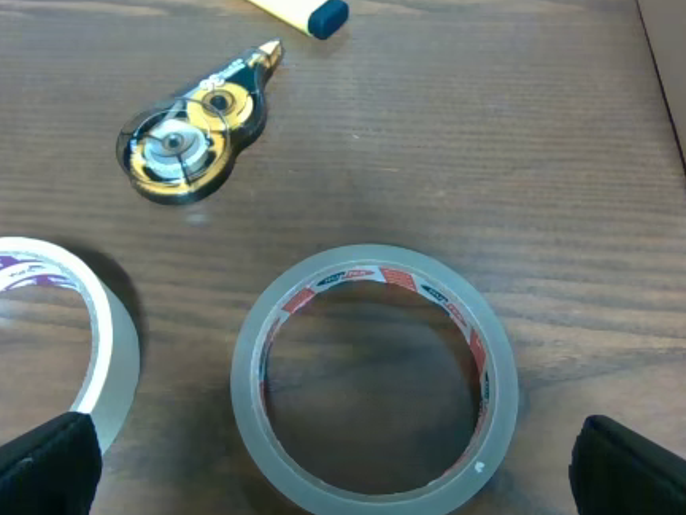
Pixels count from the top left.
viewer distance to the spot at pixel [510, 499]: 162 millimeters.
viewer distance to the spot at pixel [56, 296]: 196 millimeters.
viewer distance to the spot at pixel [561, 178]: 220 millimeters.
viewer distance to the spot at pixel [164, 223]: 211 millimeters.
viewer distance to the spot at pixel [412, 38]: 261 millimeters.
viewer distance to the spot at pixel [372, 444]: 170 millimeters.
